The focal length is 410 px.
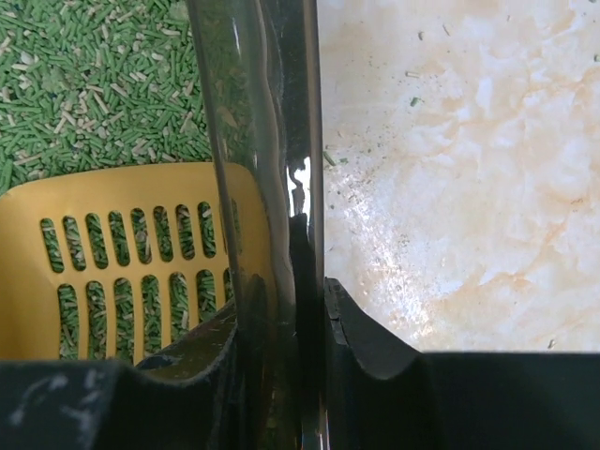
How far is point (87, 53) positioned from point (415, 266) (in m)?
0.16

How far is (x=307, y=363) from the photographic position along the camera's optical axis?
10.4cm

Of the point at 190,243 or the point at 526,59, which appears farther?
the point at 526,59

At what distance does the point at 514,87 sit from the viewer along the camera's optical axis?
18.5cm

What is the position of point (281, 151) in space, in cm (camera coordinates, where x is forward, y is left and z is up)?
(8.7, 0.4, 1.6)

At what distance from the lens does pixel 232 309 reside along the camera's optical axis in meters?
0.11

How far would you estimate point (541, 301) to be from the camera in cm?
19.7

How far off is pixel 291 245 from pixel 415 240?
0.361ft

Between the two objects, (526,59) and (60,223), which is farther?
(526,59)

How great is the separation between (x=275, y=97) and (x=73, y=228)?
111mm

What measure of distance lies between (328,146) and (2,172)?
0.13 meters

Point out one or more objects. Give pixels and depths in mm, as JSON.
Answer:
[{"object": "scoop", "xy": [11, 282], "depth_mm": 152}]

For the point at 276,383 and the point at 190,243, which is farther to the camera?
the point at 190,243

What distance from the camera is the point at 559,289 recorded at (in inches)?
7.75

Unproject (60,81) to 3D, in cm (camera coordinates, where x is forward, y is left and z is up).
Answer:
(15.1, 8.9, 5.3)

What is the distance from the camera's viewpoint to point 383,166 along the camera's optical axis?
0.18 meters

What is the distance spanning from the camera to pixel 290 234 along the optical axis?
0.09 meters

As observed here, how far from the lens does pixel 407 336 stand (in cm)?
19.3
